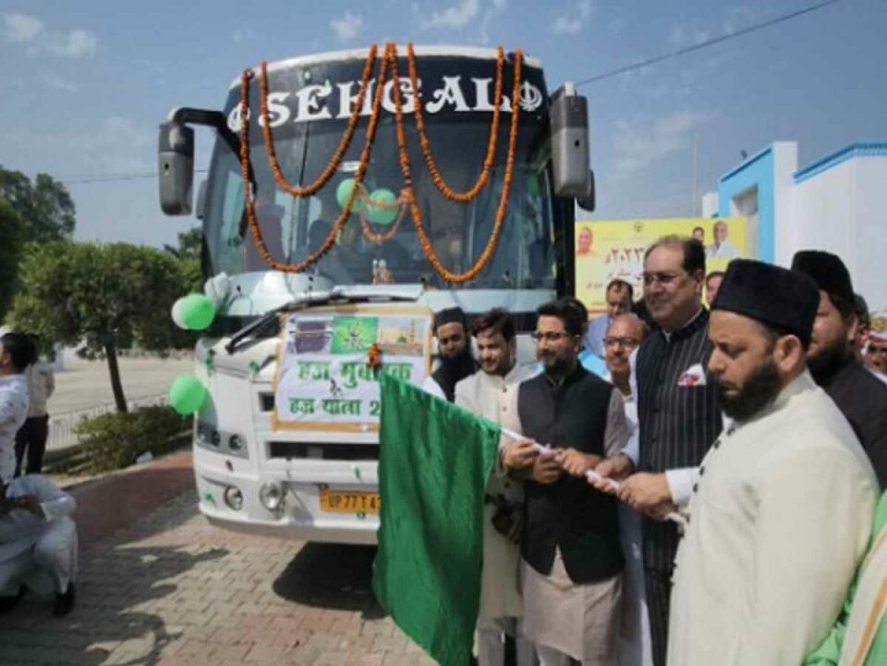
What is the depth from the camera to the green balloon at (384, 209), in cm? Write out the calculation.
Edge pixels: (382, 188), (382, 225)
Real size across the line of sight ~ 23.1 cm
Size in pixels = 225 - 188 = 37 px
Focal length ~ 680 px
Distance = focal length * real size / size in pixels = 680 * 23.1 / 37 = 424.5 cm
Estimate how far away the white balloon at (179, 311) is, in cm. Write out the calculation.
Edge pixels: (181, 297), (183, 329)
Real size across the line of sight ~ 20.3 cm
Size in pixels = sqrt((183 - 181)**2 + (329 - 297)**2) = 32 px
Distance = focal length * real size / size in pixels = 680 * 20.3 / 32 = 431.4 cm
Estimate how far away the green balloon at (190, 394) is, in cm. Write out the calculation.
Edge pixels: (188, 373), (188, 415)
Real size across the line of sight ~ 25.4 cm
Size in pixels = 415 - 373 = 42 px
Distance = focal length * real size / size in pixels = 680 * 25.4 / 42 = 411.2 cm
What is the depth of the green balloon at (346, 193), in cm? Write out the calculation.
Edge pixels: (352, 178), (352, 211)
Real size across the line of sight ~ 21.2 cm
Size in pixels = 211 - 178 = 33 px
Distance = focal length * real size / size in pixels = 680 * 21.2 / 33 = 436.8 cm
